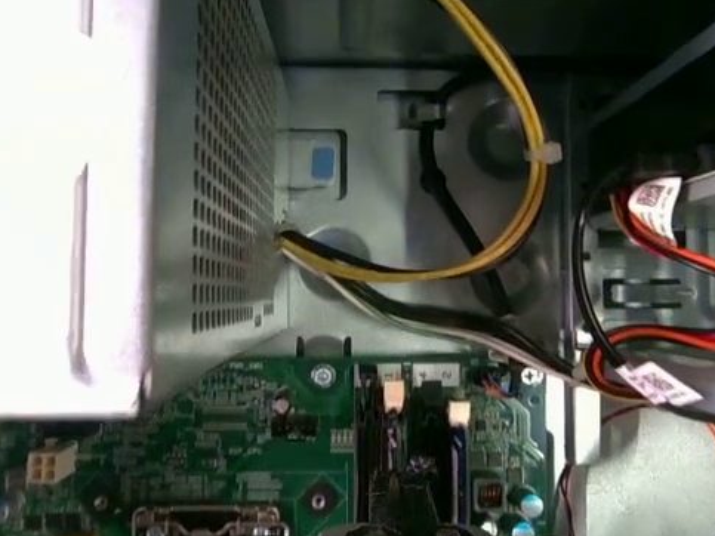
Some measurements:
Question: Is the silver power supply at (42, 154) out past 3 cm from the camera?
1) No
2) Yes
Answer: 2)

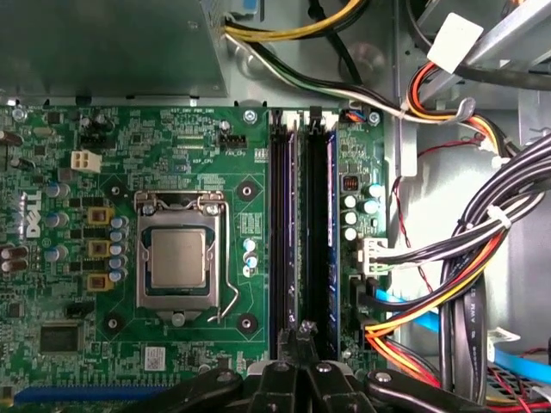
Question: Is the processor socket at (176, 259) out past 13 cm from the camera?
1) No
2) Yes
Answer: 2)

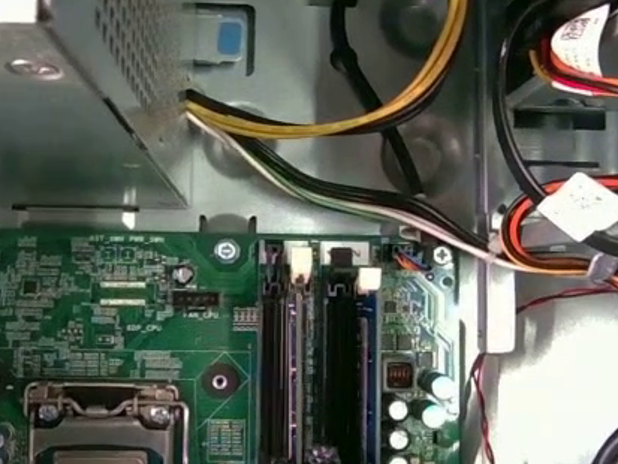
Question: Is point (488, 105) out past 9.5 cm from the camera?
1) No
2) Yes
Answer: 2)

